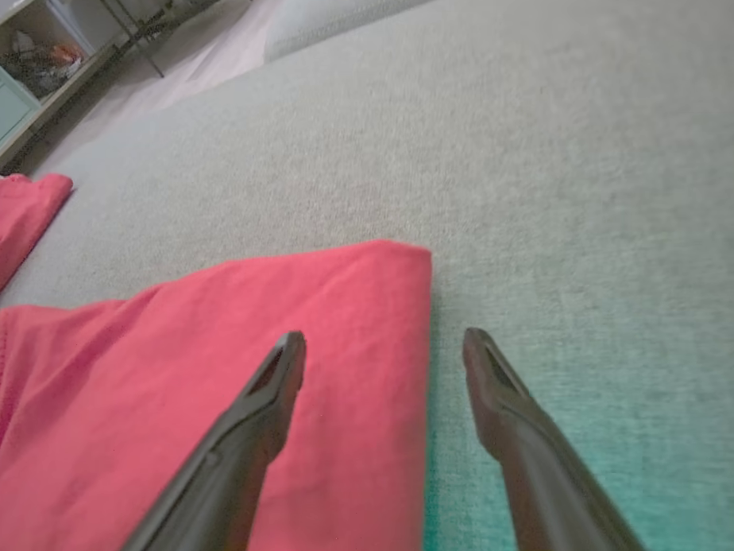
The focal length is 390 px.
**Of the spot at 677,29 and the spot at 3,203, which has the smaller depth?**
the spot at 677,29

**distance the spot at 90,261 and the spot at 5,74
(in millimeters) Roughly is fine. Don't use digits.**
two thousand two hundred eighty-nine millimetres

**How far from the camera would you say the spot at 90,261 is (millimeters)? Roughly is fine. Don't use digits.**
two hundred sixty-nine millimetres

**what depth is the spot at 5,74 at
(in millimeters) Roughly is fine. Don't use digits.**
one thousand seven hundred sixty-seven millimetres

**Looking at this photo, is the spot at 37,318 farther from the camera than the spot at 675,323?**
yep

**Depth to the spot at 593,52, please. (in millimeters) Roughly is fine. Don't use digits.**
one hundred eighty-nine millimetres

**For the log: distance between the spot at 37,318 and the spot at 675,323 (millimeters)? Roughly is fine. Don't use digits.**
two hundred sixty millimetres

